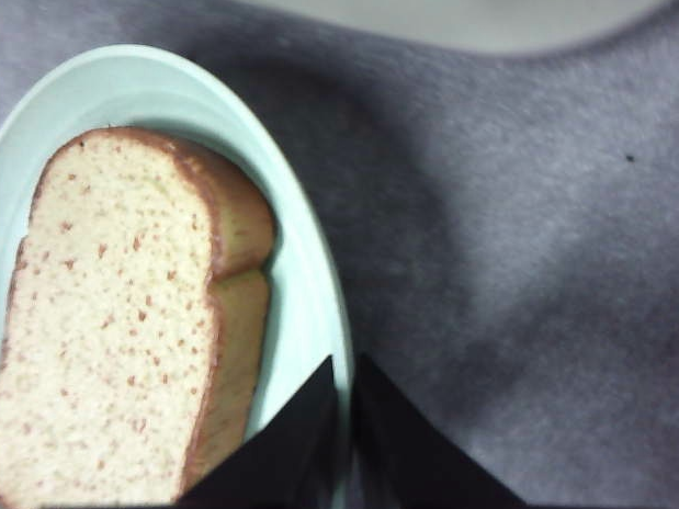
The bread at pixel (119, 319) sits 16.0 centimetres from the camera.
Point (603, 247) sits 12.0 centimetres from the camera.
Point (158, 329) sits 15.1 centimetres from the camera.
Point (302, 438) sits 8.3 centimetres from the camera.
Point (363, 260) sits 14.8 centimetres from the camera.
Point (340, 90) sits 15.7 centimetres from the camera.
